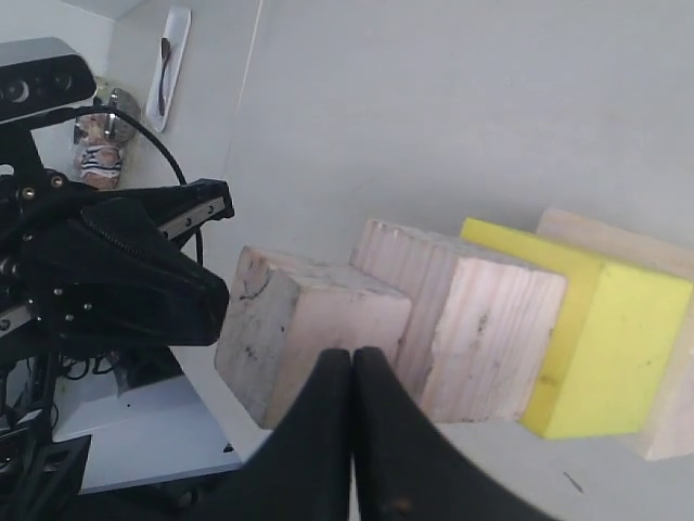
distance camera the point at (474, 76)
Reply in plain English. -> Roughly 16.3 inches from the viewpoint.
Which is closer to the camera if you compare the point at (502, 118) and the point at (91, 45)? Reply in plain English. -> Going with the point at (502, 118).
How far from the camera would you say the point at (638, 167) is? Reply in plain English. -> The point at (638, 167) sits about 11.8 inches away.
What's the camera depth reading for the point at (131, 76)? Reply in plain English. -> The point at (131, 76) sits about 55.9 inches away.
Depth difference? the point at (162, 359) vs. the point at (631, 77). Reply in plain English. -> Roughly 43.1 inches farther from the camera.
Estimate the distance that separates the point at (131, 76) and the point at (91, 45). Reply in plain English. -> The distance is about 17.1 inches.
